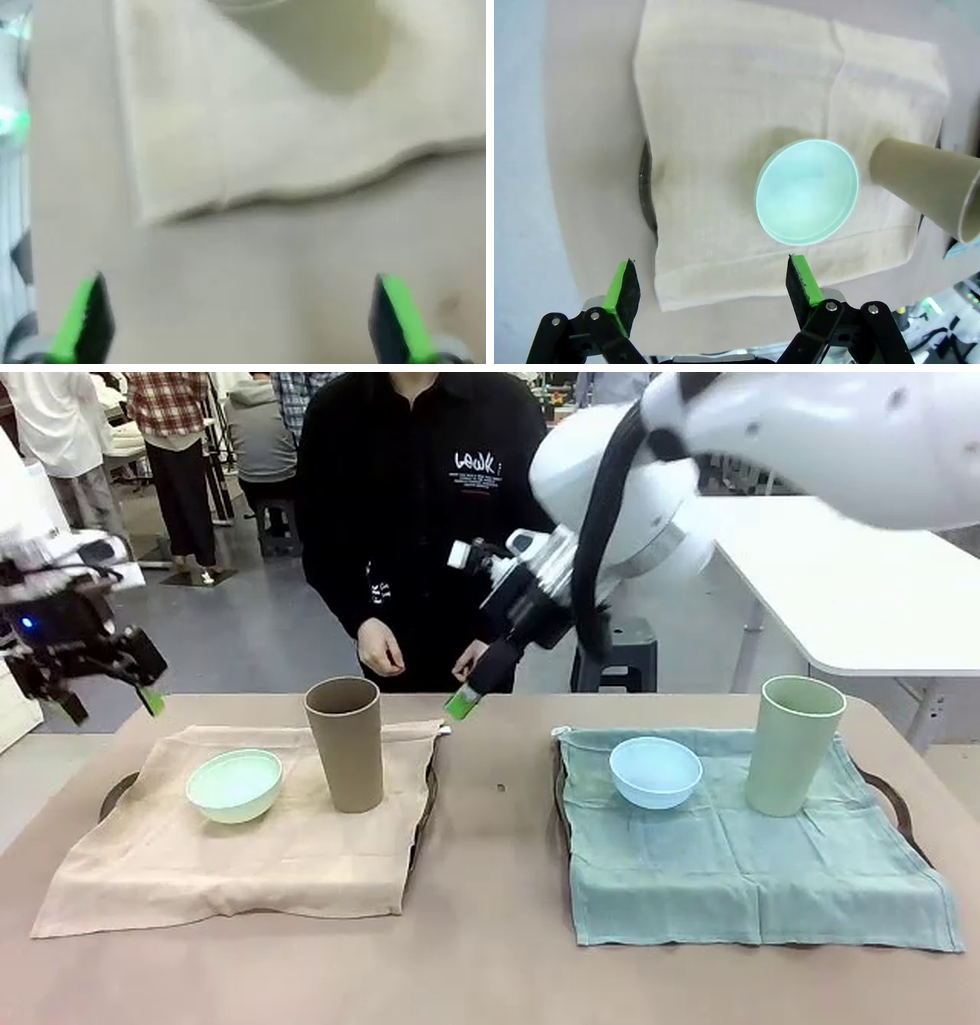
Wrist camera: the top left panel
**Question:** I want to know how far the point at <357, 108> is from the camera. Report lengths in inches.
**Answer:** around 12.6 in

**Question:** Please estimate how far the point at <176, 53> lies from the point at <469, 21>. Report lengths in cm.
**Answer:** around 22.8 cm

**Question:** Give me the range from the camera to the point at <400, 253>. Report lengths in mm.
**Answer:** around 297 mm

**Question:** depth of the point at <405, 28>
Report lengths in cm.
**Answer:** around 31.4 cm

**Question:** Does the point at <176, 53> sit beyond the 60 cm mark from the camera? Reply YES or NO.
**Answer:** NO

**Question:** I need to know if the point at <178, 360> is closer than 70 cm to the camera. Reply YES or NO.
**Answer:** YES

